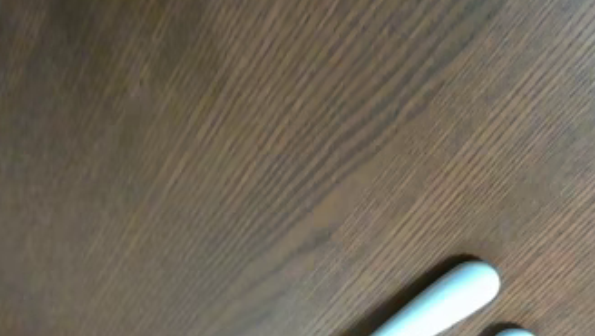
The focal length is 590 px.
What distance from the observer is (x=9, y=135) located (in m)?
0.25

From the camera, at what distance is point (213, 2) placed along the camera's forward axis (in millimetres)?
214

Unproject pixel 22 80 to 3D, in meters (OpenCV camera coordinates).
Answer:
(-0.105, -0.033, 0.241)

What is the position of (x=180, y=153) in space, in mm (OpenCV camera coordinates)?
(-46, -6, 242)

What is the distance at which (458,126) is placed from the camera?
0.22m

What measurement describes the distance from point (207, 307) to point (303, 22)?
0.14 metres

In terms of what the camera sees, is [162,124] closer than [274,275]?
Yes

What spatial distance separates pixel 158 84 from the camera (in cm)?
23.1

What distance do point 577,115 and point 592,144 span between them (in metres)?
0.01

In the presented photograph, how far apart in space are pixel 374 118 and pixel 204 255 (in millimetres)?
98

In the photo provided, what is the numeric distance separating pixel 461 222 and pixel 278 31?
0.10 metres

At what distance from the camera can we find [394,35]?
20.7 centimetres

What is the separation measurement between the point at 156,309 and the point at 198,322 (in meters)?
0.02

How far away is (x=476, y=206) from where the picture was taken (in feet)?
0.75

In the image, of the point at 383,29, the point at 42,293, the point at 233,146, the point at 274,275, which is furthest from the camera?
the point at 42,293

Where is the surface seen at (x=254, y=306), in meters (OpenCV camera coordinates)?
(-0.019, 0.063, 0.268)

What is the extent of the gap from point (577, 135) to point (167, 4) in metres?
0.16

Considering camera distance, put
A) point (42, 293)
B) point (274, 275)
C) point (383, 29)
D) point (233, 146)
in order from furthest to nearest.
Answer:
point (42, 293), point (274, 275), point (233, 146), point (383, 29)

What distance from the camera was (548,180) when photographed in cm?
21.9

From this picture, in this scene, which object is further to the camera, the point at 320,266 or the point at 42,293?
the point at 42,293

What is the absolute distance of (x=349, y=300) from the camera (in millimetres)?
259

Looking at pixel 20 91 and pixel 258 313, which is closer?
pixel 20 91

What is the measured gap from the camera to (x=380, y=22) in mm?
206
